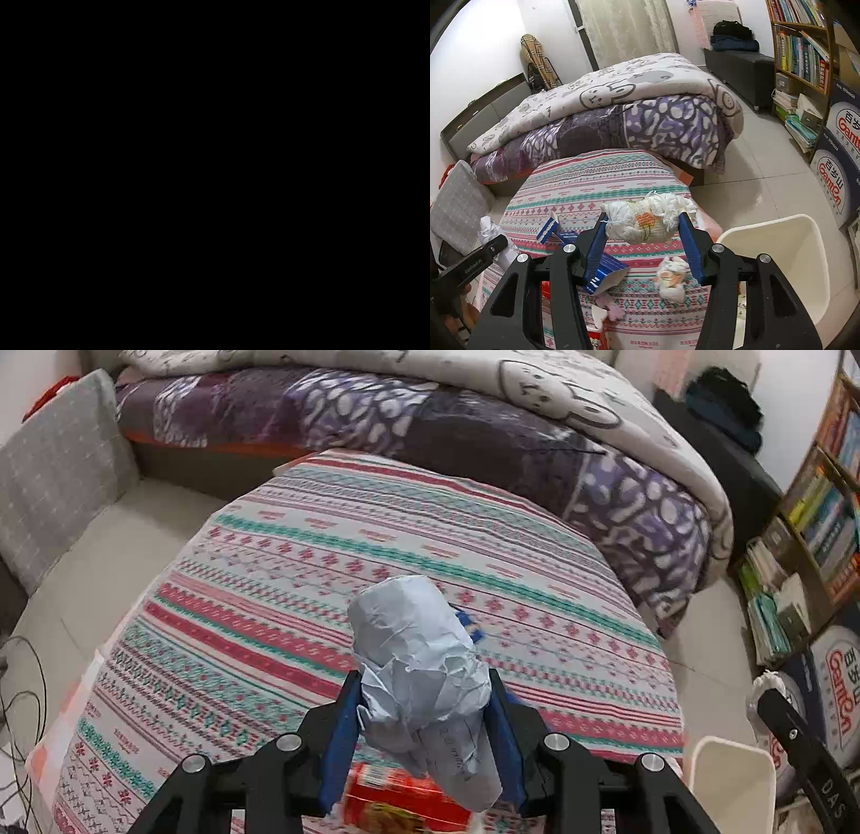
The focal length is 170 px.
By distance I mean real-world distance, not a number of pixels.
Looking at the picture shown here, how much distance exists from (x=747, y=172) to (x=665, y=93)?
19.21 inches

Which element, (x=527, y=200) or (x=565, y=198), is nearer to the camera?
(x=565, y=198)

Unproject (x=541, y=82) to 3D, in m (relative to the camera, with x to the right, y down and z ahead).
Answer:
(-1.552, -1.397, 1.837)

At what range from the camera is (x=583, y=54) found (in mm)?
1951

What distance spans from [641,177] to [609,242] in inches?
6.59

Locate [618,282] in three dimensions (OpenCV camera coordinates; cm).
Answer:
(-4.3, 16.9, 22.3)

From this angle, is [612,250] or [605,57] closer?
[612,250]

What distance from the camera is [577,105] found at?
0.538m

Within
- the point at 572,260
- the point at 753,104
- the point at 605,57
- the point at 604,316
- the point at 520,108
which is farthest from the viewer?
the point at 605,57

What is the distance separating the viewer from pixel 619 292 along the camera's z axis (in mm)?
214

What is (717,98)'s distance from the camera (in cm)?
41.9

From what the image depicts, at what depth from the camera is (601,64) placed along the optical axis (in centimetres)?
204.1

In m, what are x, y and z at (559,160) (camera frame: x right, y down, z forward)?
(-0.310, -0.057, 0.541)

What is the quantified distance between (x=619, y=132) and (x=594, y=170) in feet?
0.454

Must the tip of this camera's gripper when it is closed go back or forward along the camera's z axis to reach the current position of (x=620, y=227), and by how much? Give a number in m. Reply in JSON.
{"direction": "back", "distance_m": 0.022}

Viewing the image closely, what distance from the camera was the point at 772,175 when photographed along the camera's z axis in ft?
1.884

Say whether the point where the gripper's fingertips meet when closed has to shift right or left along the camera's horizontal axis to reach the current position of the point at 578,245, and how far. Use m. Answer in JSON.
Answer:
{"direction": "left", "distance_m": 0.037}

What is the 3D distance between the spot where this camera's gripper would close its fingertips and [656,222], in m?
0.019

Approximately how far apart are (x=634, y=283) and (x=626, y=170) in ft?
0.871

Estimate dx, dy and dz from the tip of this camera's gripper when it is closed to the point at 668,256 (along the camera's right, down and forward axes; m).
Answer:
(0.036, 0.091, 0.111)

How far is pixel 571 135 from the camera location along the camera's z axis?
1.705 feet

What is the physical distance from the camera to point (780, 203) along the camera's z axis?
0.480 metres

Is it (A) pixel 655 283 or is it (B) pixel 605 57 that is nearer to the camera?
(A) pixel 655 283

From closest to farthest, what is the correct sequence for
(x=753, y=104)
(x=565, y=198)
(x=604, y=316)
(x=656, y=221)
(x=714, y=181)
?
1. (x=656, y=221)
2. (x=604, y=316)
3. (x=565, y=198)
4. (x=714, y=181)
5. (x=753, y=104)

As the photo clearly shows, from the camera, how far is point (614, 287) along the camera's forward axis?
0.732 ft

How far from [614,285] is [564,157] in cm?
48.3

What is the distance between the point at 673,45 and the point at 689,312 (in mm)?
2528
